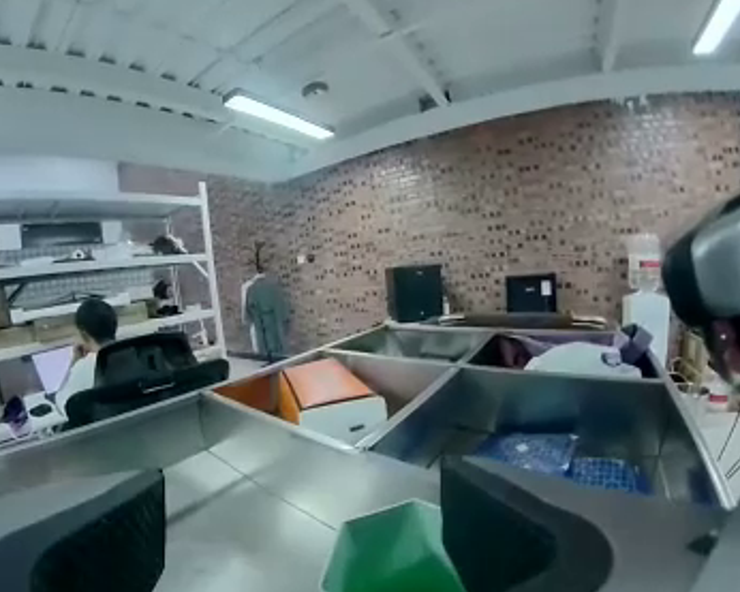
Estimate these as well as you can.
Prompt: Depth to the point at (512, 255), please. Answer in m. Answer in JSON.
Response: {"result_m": 2.95}

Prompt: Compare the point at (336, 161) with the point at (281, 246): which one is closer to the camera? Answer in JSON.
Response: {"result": "point at (336, 161)"}

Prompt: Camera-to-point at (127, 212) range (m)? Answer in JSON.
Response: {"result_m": 1.85}

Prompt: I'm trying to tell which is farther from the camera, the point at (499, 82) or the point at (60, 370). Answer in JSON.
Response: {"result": "point at (499, 82)"}

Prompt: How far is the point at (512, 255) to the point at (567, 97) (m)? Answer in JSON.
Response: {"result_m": 1.52}

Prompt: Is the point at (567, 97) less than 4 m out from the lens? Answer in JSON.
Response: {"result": true}

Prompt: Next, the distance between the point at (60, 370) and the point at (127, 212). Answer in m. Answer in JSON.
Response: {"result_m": 1.30}

